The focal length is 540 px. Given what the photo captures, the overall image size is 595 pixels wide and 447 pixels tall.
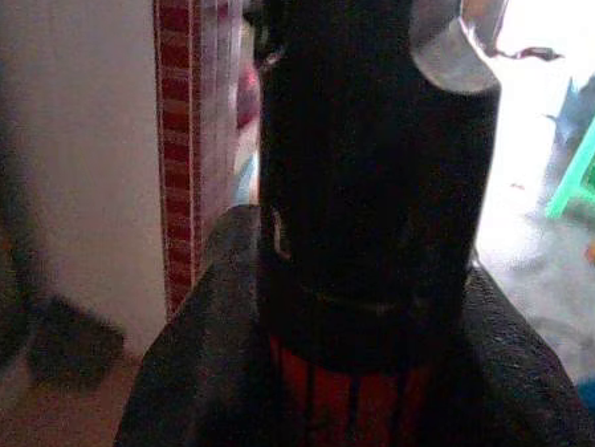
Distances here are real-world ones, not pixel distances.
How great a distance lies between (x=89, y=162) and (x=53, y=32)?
0.204m

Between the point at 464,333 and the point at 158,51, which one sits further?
the point at 158,51

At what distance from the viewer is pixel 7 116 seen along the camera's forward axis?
884 millimetres

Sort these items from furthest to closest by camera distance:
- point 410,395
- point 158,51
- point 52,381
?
point 52,381, point 158,51, point 410,395

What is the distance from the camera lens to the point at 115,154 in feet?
2.792

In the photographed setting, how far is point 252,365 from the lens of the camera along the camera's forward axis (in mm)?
63

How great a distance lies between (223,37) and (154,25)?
10.4 cm

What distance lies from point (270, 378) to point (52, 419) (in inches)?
39.06

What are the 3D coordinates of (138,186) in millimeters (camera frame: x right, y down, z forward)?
(-253, -59, 858)

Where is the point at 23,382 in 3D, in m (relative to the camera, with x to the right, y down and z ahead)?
(-0.473, 0.274, 0.937)

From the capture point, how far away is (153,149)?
0.824 m

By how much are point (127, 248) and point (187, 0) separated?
0.436 metres

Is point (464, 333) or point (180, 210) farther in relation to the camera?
point (180, 210)

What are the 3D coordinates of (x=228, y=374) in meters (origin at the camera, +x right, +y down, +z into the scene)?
(-0.008, 0.017, 0.061)

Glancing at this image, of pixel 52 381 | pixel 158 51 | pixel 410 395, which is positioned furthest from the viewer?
pixel 52 381

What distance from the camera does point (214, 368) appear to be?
6.1 centimetres

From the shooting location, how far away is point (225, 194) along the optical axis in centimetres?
93.5

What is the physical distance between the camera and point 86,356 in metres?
0.999

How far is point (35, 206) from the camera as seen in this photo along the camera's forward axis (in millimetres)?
958

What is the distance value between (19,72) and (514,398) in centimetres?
93.9

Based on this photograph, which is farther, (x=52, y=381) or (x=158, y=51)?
(x=52, y=381)

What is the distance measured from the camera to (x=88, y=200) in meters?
0.913

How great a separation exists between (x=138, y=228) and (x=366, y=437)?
0.873m
